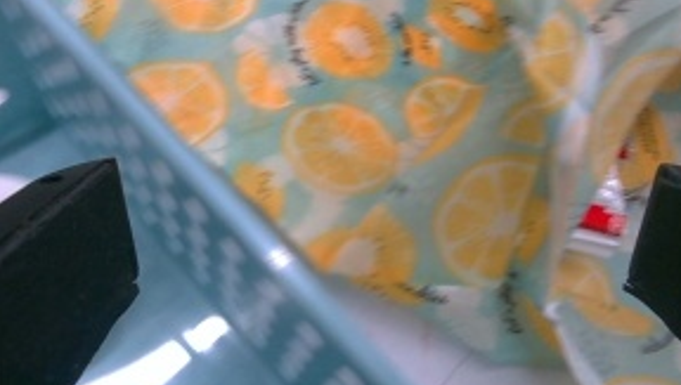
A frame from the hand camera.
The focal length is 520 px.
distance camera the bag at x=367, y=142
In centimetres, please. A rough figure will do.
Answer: about 24cm
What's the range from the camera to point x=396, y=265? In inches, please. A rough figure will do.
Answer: about 7in
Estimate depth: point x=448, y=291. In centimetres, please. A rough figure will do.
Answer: about 18cm
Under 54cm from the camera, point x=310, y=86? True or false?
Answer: true
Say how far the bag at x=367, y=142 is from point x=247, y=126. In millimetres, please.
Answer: about 54mm
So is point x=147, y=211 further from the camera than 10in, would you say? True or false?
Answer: false
